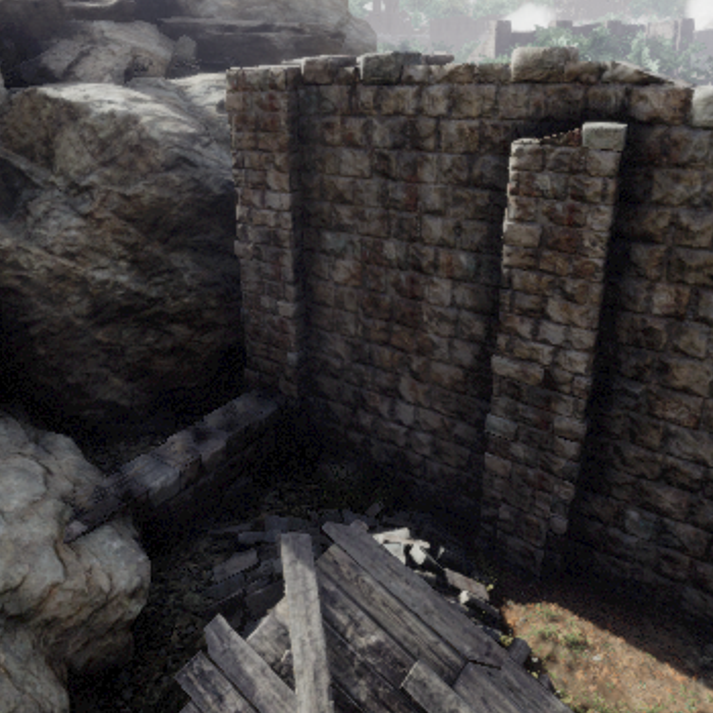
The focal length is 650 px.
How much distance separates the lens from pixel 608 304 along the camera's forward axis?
29.4 feet

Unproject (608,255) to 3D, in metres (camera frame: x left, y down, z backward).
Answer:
(-3.14, -1.32, -8.43)

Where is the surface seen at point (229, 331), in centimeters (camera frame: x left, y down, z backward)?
(267, -57, -1340)

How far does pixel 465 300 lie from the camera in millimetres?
10048

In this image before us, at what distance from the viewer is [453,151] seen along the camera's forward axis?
9.23 m

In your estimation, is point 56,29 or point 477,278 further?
point 56,29

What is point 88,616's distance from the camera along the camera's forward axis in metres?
8.22

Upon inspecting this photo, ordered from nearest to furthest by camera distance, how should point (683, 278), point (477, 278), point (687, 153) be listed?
point (687, 153), point (683, 278), point (477, 278)

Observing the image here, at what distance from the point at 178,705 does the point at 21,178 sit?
10.4m

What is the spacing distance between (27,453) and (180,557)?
3.10 m

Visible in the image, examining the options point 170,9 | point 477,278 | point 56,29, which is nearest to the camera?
point 477,278

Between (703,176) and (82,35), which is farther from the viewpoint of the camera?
(82,35)

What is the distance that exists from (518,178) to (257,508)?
709 centimetres

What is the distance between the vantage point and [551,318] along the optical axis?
29.6 feet

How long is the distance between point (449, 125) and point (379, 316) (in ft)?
11.1

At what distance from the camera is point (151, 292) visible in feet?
41.8

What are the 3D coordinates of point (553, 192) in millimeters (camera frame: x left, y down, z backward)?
(-2478, -2121, -8351)

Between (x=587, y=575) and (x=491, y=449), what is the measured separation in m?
2.43

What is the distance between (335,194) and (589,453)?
5501mm

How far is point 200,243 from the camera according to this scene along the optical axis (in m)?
13.0

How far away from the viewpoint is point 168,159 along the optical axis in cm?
1227

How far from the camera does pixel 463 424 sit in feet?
36.0

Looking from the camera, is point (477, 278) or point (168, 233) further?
point (168, 233)
